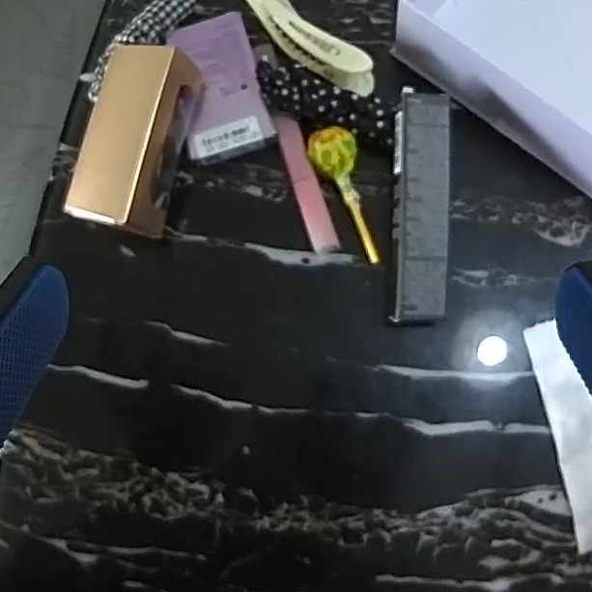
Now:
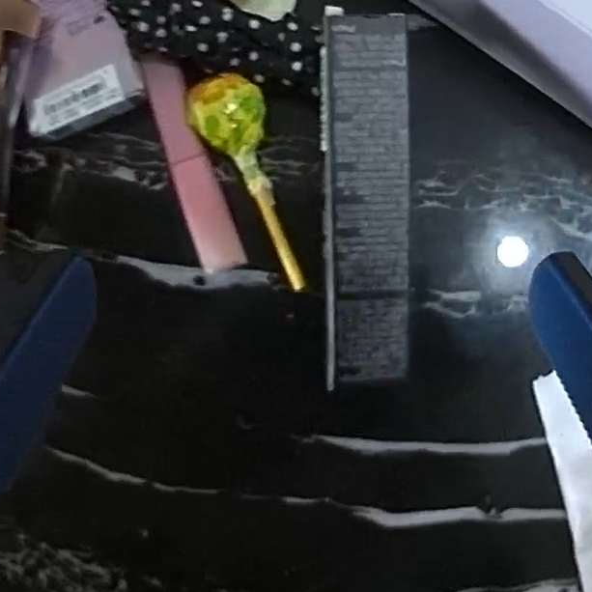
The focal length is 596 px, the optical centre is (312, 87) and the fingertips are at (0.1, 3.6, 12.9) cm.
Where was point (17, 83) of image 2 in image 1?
[184, 123]
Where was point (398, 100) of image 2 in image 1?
[444, 145]
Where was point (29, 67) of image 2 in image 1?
[192, 113]
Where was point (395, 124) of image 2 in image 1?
[442, 158]
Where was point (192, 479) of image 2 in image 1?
[288, 402]
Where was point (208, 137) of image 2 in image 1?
[321, 165]
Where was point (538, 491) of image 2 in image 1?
[530, 411]
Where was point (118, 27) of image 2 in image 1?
[260, 92]
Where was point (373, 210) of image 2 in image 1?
[429, 207]
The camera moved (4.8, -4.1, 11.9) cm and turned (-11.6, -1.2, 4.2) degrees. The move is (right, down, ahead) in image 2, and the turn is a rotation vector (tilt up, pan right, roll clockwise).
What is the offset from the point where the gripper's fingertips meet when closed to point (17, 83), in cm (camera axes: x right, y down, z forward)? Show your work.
Same point in image 1: (184, 123)
Lens distortion: too large to triangulate
Estimated depth ≈ 20.8 cm
Right of the camera ≈ -11.3 cm
Down from the camera ≈ -0.1 cm
From the fingertips = (right, down, depth) - fingertips = (-11.3, -0.1, 20.8) - (0.1, 3.6, 12.9) = (-11.4, -3.7, 7.9) cm
Would closing now pinch that exact spot? no
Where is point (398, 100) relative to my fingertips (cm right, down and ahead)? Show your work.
Same point in image 1: (444, 145)
Lens distortion: small
With the camera's turn undone = (444, 145) rotated by (11.6, 1.2, -4.2) degrees = (457, 14)
Shift in y = 14 - 100 = -86 px
Pixels from centre = 14 - 87 = -73 px
Depth = (focal length * move down - pixels from centre * move ahead) / shift = (596 * (-4.1) - (-73) * 11.9) / (-86) = (-2443.6 - (-868.7)) / (-86) = -1574.9 / (-86) = 18.3 cm
Right of the camera = (x - centre x) * depth / focal length = (398 - 312) * 18.3 / 596 = 2.6 cm
Down from the camera = (y - centre y) * depth / focal length = (100 - 87) * 18.3 / 596 = 0.4 cm
From the fingertips = (right, down, depth) - fingertips = (2.6, 0.4, 18.3) - (0.1, 3.6, 12.9) = (2.5, -3.2, 5.4) cm
Would closing now pinch that exact spot? no
